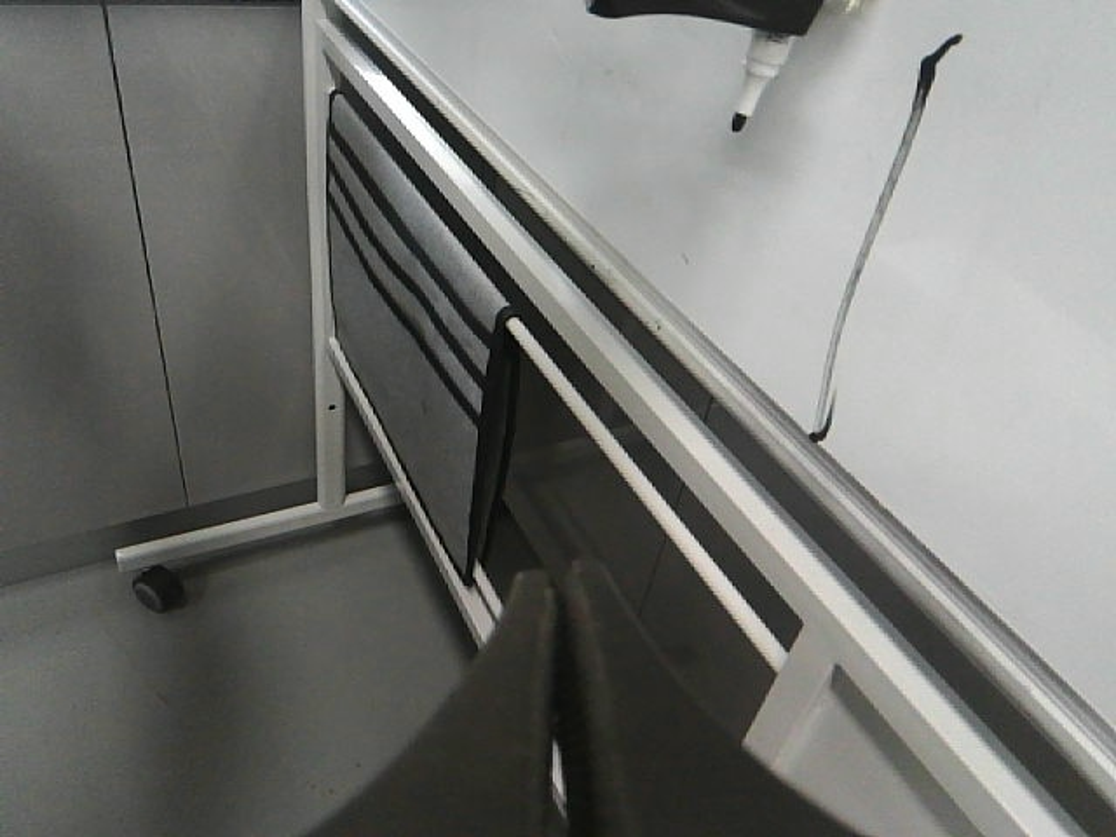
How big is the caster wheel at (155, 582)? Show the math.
True span ≈ 6.3 cm
Edges: (148, 568), (168, 609)
Span in the image = √((168 − 148)² + (609 − 568)²) = 46 px
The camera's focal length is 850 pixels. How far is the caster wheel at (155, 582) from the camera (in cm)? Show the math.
Depth = focal length × true span / span in the image = 850 × 6.3 / 46 = 116.4 cm
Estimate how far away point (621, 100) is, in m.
0.411
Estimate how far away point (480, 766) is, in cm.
7.1
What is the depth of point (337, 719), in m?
1.117
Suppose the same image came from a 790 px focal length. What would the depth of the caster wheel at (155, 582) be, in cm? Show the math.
Depth = focal length × true span / span in the image = 790 × 6.3 / 46 = 108.2 cm
